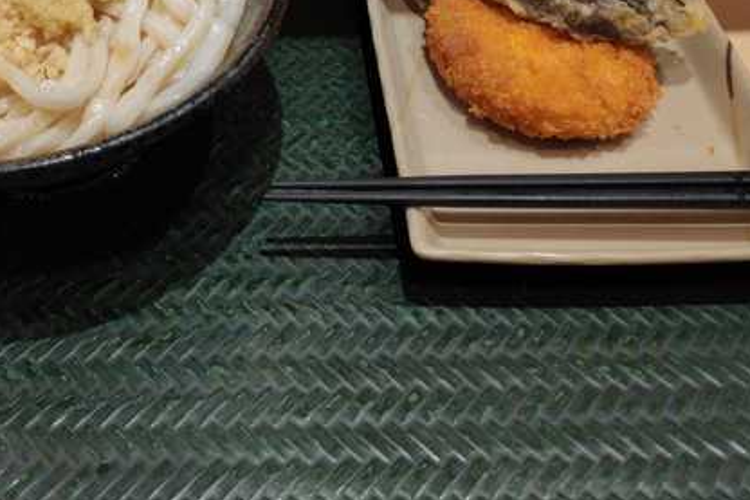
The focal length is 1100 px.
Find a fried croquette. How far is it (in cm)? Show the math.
Position in the image: (536, 71)
Opposite edges: (426, 29), (648, 114)
Size in the image = sqrt((648 - 426)^2 + (114 - 29)^2) = 238 px
Actual size ≈ 8.8 cm
Depth = focal length * actual size / size in the image = 1100 * 8.8 / 238 = 40.7 cm
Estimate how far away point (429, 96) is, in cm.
42.4
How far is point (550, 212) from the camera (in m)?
0.379
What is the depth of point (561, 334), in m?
0.358
